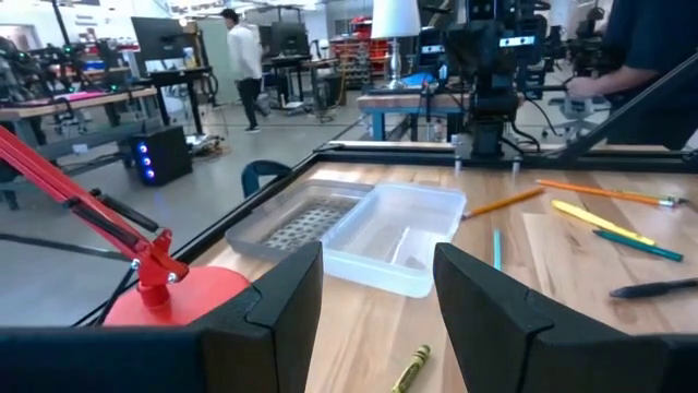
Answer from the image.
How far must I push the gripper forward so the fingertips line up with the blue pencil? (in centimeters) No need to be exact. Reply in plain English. Looking down the gripper's axis, the fingertips are behind the blue pencil by 33 centimetres.
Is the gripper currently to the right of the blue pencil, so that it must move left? no
